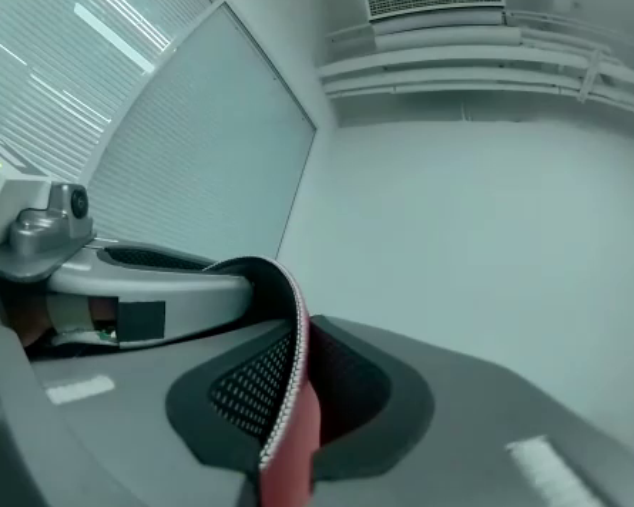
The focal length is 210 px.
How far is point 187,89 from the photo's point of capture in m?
0.598

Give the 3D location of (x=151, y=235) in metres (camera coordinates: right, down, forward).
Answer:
(-0.603, -0.045, 0.675)

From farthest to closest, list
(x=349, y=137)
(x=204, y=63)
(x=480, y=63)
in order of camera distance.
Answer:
(x=349, y=137) > (x=480, y=63) > (x=204, y=63)

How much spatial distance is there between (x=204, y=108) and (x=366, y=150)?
3.881 ft

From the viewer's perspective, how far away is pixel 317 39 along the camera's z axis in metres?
1.077

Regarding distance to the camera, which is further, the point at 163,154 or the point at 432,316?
the point at 432,316

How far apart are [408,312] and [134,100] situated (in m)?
1.581

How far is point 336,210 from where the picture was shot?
1501mm

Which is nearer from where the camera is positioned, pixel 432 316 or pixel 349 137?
pixel 432 316

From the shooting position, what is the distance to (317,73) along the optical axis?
1.196m

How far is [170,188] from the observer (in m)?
0.690

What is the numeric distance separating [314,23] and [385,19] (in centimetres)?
52.3

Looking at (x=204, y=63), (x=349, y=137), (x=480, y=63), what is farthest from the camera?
(x=349, y=137)

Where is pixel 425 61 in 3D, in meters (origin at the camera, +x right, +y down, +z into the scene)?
(0.711, -1.182, 0.957)

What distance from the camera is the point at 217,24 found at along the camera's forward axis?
56.0cm

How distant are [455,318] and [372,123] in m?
1.500

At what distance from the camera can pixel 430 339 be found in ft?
3.683

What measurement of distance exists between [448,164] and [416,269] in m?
0.720

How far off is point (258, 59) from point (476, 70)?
130.0 centimetres

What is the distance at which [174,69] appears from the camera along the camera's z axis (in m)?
0.524

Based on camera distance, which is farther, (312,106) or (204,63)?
(312,106)

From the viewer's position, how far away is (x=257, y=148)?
1.002 m

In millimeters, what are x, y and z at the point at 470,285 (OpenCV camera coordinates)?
(849, 204, 1074)
